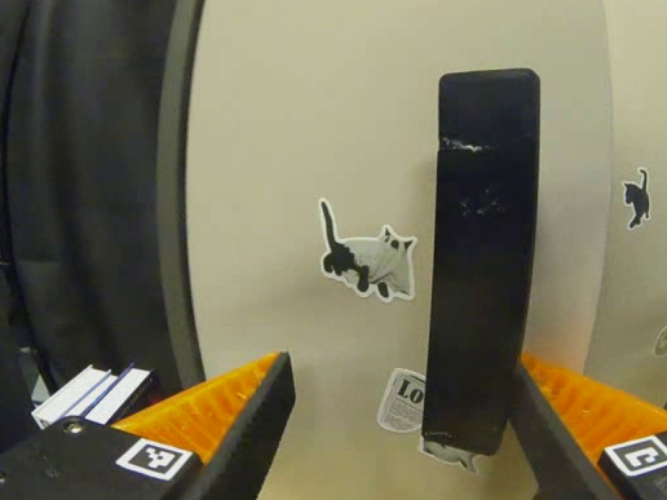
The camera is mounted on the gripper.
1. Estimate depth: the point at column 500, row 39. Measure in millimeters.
approximately 119 millimeters
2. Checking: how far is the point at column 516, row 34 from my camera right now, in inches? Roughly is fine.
approximately 5 inches
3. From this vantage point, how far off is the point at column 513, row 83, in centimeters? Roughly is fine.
approximately 10 centimeters
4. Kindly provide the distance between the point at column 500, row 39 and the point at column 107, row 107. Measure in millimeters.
approximately 610 millimeters
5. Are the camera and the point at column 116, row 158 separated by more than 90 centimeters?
nope
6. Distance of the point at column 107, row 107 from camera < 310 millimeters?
nope
